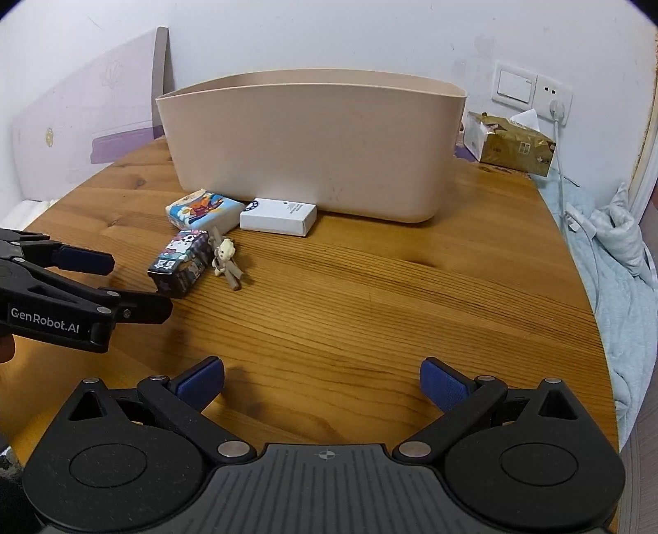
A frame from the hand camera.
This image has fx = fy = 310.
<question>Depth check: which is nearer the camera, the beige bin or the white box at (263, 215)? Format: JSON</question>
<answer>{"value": "beige bin"}</answer>
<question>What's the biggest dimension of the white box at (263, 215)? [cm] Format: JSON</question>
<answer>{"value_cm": 6.2}</answer>
